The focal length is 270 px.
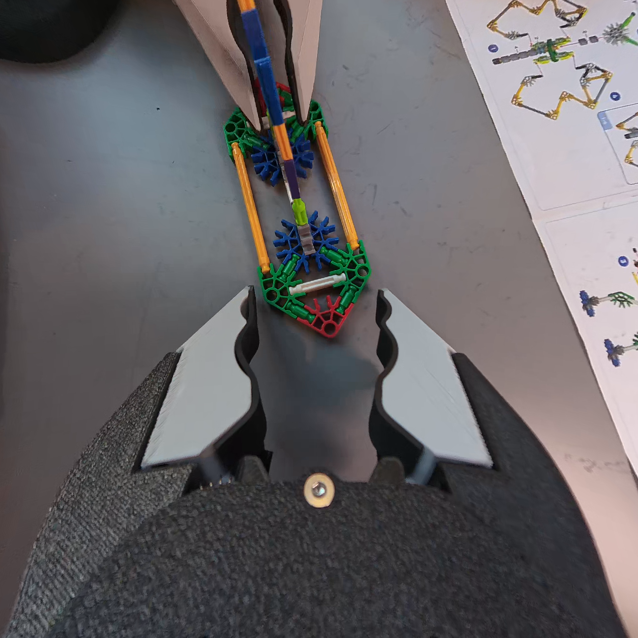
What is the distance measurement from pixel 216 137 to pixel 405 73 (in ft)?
0.448

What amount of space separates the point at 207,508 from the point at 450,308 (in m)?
0.153

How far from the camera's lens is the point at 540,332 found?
15.8 centimetres

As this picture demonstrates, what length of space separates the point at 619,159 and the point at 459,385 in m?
0.222

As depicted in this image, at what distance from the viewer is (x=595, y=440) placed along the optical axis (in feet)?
0.488

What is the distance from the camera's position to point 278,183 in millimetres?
170

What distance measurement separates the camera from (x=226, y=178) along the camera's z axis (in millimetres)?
169

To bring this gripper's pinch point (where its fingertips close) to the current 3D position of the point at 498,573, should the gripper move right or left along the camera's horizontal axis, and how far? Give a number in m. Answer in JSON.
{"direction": "right", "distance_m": 0.028}

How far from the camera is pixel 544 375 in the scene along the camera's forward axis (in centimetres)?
15.4

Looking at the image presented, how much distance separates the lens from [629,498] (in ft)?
0.473

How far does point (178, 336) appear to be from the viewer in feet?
0.502

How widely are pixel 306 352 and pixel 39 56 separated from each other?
25.9cm

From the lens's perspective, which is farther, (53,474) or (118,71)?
(118,71)

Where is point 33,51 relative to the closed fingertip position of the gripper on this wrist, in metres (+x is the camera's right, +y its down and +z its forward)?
(-0.184, -0.157, 0.019)

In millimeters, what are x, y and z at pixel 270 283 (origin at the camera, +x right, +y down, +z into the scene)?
(-29, -21, 157)

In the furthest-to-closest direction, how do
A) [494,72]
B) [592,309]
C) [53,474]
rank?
[494,72], [592,309], [53,474]

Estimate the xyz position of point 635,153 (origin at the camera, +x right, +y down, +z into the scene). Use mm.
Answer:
(210, -110, 177)

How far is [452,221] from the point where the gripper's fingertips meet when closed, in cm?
9.8

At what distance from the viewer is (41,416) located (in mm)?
144

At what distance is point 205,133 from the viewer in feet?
0.571

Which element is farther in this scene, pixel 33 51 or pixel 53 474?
pixel 33 51

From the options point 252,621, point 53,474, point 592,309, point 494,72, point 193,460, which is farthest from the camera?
point 494,72

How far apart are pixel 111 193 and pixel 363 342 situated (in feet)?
0.587

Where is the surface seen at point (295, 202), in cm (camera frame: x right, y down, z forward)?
(-1.2, -6.1, 14.1)

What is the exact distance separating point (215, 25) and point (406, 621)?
19.7cm

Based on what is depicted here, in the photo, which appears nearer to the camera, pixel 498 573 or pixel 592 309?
pixel 498 573

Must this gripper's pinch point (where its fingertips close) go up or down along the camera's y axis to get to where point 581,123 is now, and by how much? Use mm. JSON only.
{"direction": "up", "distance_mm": 117}
